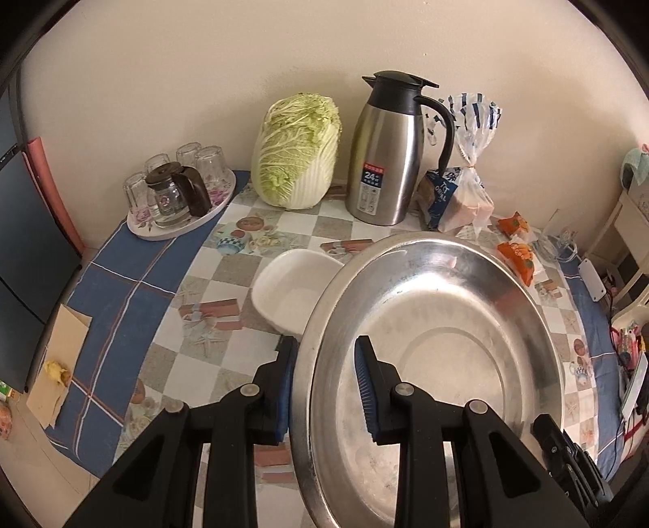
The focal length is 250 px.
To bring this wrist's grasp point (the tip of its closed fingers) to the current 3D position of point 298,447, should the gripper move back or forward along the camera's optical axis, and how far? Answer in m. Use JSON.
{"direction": "back", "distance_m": 0.048}

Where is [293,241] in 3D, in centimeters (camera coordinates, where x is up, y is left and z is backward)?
(6.2, 5.0, -40.7)

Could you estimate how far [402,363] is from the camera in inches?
5.80

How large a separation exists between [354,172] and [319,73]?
0.729 ft

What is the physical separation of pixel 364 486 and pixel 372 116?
0.428 meters

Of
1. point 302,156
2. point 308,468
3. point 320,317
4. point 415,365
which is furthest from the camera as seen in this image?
point 302,156

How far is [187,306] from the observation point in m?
0.321

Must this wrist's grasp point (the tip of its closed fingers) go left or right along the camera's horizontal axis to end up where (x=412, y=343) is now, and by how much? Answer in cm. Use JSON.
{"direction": "right", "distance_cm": 6.0}

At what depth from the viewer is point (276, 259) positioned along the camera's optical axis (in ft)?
0.986

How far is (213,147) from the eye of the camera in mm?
448

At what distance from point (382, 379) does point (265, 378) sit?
0.149 feet

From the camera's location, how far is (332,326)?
0.122 metres

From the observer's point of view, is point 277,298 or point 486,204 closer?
point 277,298

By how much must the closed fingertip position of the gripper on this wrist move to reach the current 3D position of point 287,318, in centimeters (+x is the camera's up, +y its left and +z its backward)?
(-1.7, 4.7, -19.0)

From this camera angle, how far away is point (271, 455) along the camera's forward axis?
21.5 centimetres

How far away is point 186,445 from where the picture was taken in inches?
2.19

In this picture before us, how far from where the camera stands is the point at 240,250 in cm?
39.0

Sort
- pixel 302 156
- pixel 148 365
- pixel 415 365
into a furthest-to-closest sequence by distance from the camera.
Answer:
1. pixel 302 156
2. pixel 148 365
3. pixel 415 365

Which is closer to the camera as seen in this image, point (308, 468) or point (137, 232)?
point (308, 468)

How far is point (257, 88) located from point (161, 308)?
456 mm

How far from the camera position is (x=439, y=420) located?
63mm

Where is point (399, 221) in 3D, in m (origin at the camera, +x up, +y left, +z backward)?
(0.110, -0.146, -0.455)

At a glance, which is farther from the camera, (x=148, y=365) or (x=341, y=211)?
(x=341, y=211)

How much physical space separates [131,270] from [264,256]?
261 mm

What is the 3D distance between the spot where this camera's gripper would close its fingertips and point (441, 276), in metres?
0.104

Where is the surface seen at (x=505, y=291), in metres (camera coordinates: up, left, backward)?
(-0.010, -0.154, -0.169)

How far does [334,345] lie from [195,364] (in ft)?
0.758
